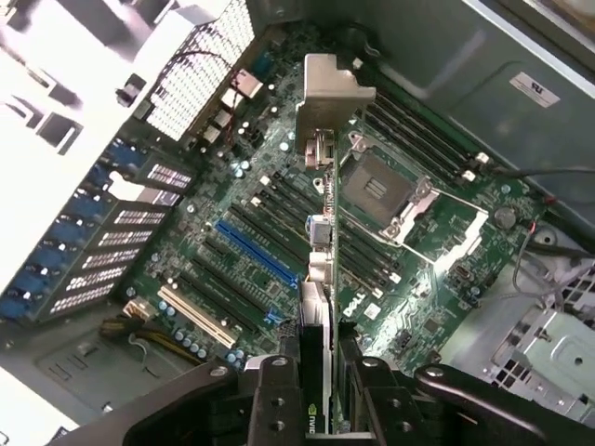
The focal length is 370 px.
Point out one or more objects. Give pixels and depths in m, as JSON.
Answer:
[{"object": "gpu", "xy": [321, 280], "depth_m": 0.153}]

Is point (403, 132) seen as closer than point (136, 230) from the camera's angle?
No

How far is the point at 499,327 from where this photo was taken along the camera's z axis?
360 millimetres

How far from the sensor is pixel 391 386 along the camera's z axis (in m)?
0.091

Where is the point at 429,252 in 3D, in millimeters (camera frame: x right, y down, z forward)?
(127, 23, 347)

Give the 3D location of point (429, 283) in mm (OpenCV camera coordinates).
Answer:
(127, 54, 346)

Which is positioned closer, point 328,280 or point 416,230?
point 328,280

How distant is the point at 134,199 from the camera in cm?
26.4

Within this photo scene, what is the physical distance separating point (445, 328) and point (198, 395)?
0.312m

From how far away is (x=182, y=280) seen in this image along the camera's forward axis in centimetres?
34.4

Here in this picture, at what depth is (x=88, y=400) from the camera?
0.230 m

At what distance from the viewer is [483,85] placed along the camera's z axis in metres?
0.269

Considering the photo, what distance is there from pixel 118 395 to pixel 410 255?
26.6cm

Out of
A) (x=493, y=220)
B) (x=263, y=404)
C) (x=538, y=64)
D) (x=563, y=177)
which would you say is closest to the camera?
(x=263, y=404)

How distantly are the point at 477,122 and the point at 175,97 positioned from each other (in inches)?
9.86

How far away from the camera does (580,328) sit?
0.869ft

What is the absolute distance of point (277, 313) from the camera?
349 millimetres

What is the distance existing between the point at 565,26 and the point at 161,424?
26.1 centimetres
